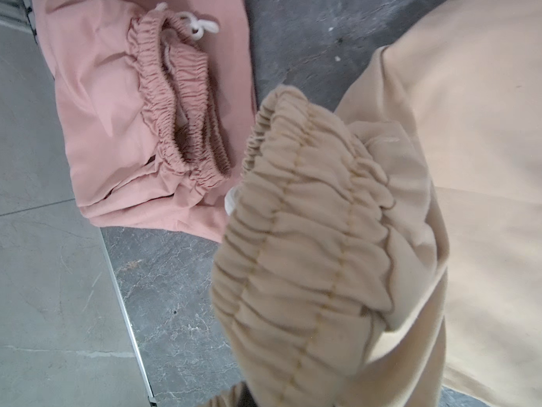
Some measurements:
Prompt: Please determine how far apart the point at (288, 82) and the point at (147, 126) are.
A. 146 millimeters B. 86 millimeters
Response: A. 146 millimeters

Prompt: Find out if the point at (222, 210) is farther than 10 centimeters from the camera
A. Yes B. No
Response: A. Yes

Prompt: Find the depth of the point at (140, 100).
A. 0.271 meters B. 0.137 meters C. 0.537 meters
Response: A. 0.271 meters

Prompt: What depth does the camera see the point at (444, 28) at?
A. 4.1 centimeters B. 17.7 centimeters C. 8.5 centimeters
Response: B. 17.7 centimeters

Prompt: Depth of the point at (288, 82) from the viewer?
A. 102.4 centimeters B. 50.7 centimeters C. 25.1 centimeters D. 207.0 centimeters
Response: C. 25.1 centimeters

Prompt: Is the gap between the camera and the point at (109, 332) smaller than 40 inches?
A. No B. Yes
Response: B. Yes

